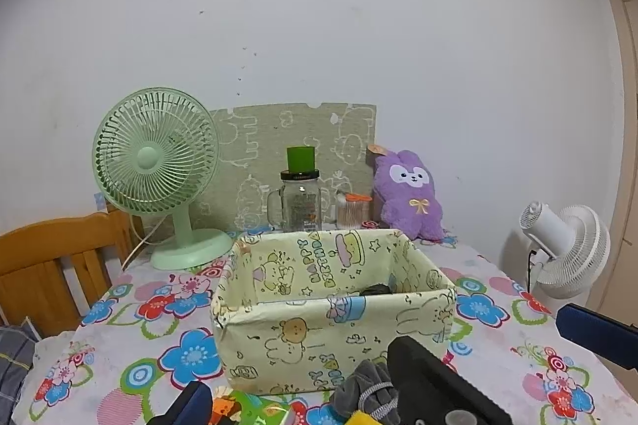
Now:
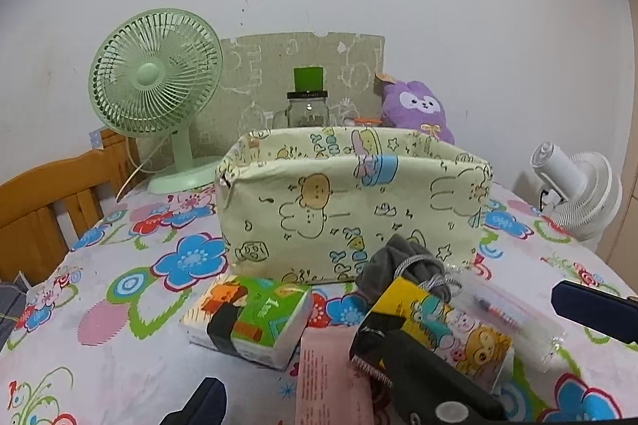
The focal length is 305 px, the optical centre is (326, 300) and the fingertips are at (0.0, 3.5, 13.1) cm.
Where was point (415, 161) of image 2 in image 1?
[382, 299]
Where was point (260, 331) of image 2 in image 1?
out of view
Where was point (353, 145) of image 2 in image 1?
[337, 249]
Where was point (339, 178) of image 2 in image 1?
[314, 320]
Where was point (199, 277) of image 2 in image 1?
[200, 377]
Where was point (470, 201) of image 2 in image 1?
[434, 323]
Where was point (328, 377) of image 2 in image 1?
out of view
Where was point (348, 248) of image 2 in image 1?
[325, 368]
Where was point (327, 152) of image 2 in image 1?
[313, 257]
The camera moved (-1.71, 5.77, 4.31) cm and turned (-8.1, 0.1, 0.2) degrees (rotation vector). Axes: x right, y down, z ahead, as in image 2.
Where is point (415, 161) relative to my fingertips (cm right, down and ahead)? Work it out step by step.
Match in image 1: (382, 299)
Lens distortion: too large to triangulate
Estimated depth ≈ 17.5 cm
Right of the camera ≈ 5.7 cm
Down from the camera ≈ -8.9 cm
From the fingertips = (right, down, depth) - fingertips = (5.7, -8.9, 17.5) - (0.0, 3.5, 13.1) = (5.7, -12.4, 4.4) cm
Between the fingers? no
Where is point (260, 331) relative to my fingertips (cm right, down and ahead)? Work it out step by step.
Match in image 1: out of view, so can't triangulate
Estimated depth ≈ 16.2 cm
Right of the camera = (x - centre x) × depth / focal length = (260 - 326) × 16.2 / 305 = -3.5 cm
Down from the camera = (y - centre y) × depth / focal length = (331 - 300) × 16.2 / 305 = 1.6 cm
From the fingertips = (right, down, depth) - fingertips = (-3.5, 1.6, 16.2) - (0.0, 3.5, 13.1) = (-3.5, -1.9, 3.1) cm
Between the fingers? no
